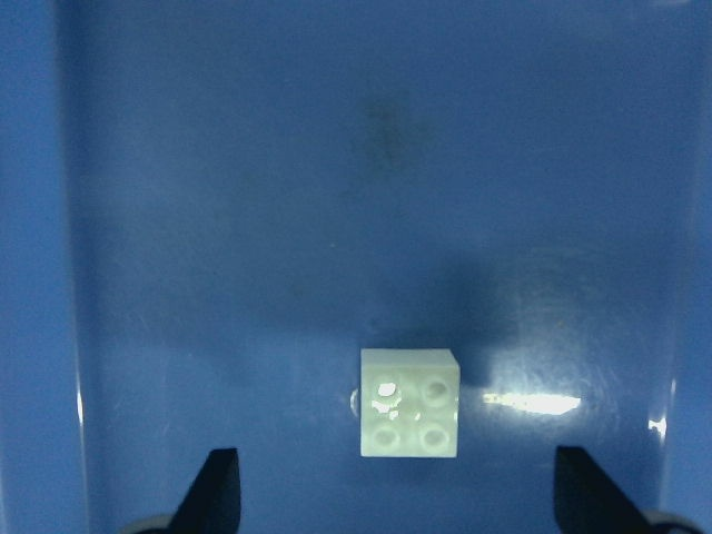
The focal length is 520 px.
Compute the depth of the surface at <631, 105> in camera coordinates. About 17.9 cm
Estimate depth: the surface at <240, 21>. About 17.8 cm
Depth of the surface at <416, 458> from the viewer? About 20.2 cm
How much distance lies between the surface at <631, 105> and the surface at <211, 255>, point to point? About 15.8 cm
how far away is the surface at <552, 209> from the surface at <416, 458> About 10.8 cm
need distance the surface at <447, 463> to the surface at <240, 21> About 18.0 cm
